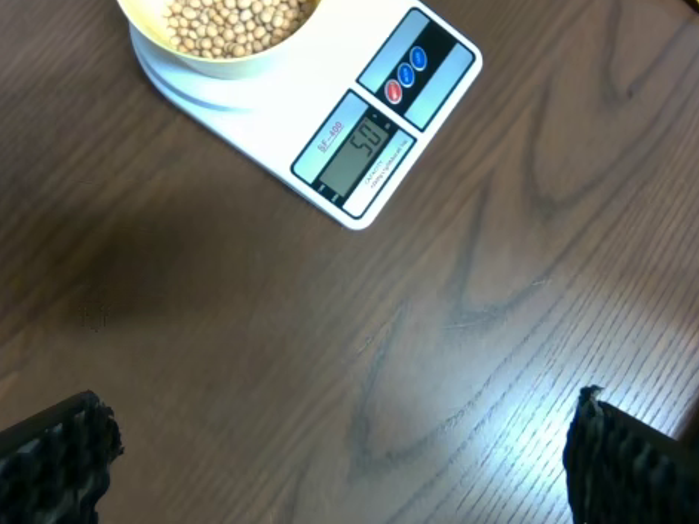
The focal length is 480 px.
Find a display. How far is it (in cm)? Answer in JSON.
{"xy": [368, 137], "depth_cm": 31.3}
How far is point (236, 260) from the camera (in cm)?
31.8
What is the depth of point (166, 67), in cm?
29.0
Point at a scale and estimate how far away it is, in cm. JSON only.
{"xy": [333, 118], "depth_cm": 31.0}
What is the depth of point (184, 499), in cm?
29.9
